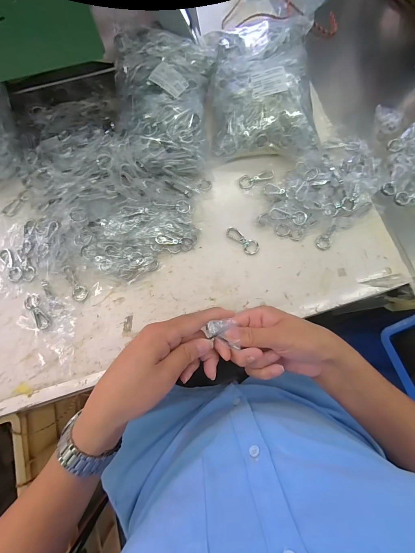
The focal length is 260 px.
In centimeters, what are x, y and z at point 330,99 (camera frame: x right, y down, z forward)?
(40.2, -57.8, 83.3)

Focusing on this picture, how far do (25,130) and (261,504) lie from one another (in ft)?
1.934

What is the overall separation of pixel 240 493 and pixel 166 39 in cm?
58.3

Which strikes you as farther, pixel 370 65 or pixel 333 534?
pixel 370 65

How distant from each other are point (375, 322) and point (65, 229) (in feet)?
2.941

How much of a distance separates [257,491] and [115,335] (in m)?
0.249

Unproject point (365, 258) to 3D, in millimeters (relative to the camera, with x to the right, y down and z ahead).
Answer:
(248, -28, 399)

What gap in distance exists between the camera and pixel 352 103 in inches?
31.21

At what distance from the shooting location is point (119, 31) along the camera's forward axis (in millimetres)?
392

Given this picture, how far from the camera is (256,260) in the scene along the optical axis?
40.0cm

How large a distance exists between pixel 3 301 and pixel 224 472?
373 mm

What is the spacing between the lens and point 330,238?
0.404m

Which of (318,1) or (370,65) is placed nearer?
(318,1)

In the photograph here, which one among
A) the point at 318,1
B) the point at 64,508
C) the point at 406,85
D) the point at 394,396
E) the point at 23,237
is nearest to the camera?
the point at 64,508

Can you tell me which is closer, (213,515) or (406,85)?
(213,515)

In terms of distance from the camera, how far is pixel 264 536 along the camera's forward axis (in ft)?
0.626

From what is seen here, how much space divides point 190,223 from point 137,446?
0.361m

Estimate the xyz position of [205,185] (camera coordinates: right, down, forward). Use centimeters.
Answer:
(-0.4, -15.2, 42.7)

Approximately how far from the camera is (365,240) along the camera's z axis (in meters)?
0.406

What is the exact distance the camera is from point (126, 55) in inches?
15.82

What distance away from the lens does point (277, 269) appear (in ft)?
1.305

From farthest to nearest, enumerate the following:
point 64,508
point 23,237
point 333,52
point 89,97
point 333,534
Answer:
1. point 333,52
2. point 89,97
3. point 23,237
4. point 64,508
5. point 333,534

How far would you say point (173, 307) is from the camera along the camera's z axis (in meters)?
0.380
